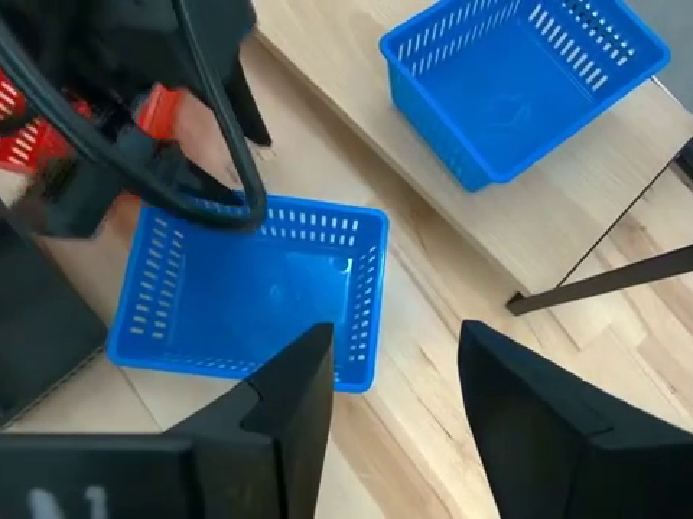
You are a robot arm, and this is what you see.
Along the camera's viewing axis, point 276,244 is 35.0 centimetres out.
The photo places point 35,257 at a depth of 34.1 centimetres.
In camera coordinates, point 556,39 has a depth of 33.1 centimetres.
